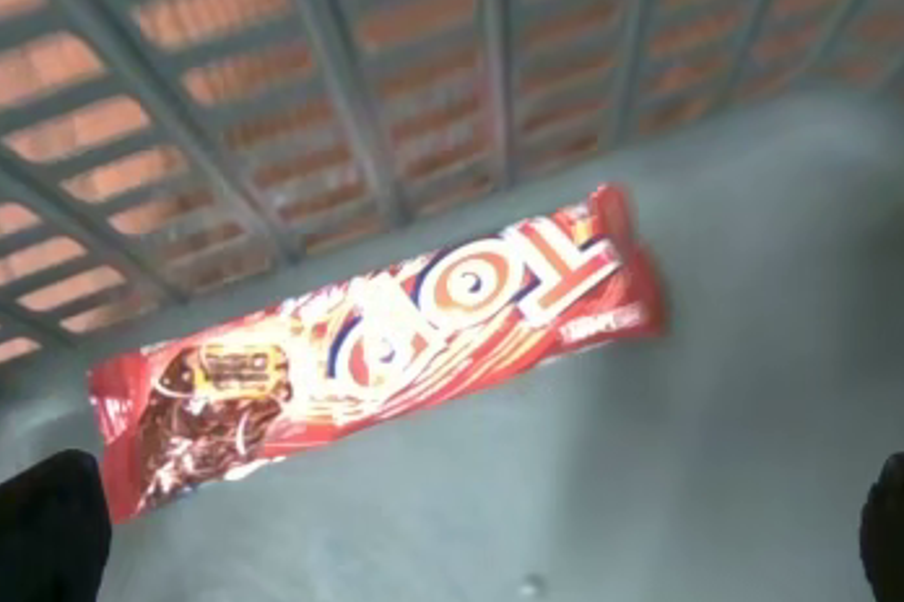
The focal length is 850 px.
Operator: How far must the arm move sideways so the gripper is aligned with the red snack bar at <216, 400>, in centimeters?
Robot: left by 7.6
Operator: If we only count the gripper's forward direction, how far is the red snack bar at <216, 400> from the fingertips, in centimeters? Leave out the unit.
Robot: 12.5
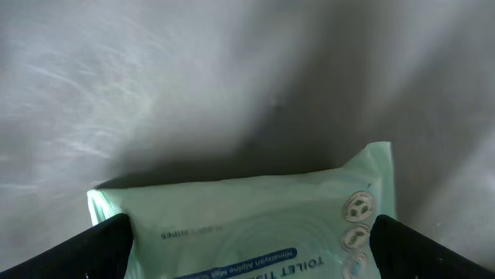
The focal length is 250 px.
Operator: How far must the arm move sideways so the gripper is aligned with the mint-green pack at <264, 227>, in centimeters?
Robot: right by 0.7
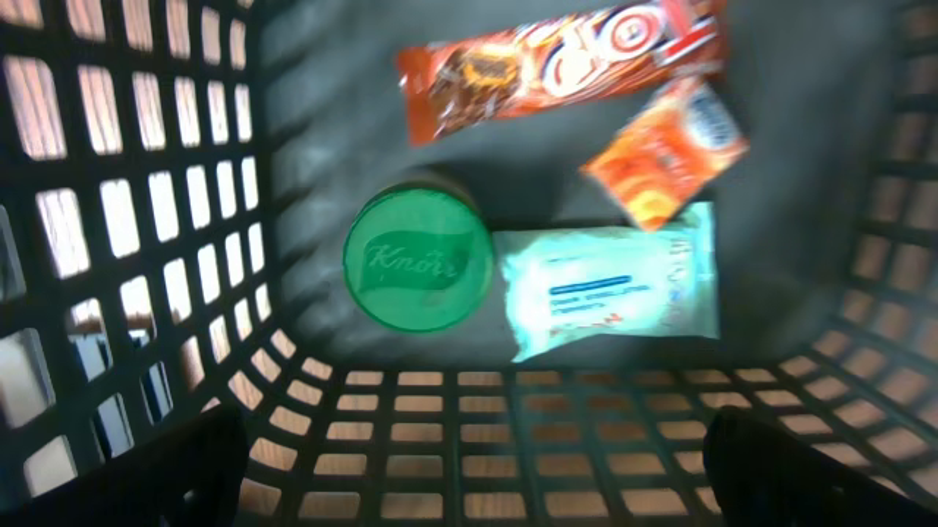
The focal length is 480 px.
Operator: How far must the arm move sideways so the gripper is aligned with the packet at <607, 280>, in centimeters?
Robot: right by 7.9
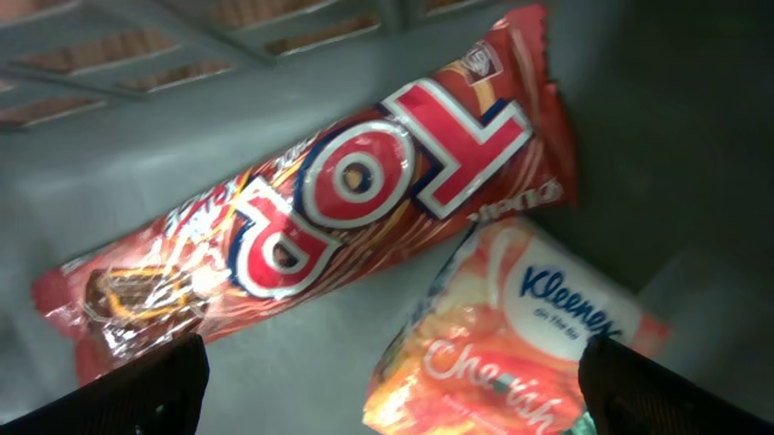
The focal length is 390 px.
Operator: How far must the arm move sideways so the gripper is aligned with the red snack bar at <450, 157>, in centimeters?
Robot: right by 1.6
